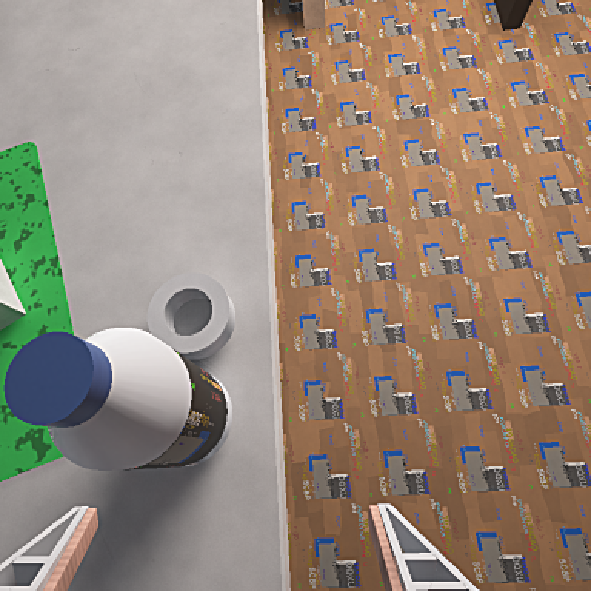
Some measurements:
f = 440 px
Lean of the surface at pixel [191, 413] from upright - 0 degrees
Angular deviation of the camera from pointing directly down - 21 degrees
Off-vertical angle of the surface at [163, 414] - 29 degrees
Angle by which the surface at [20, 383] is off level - 0 degrees
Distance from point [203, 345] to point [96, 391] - 13 cm
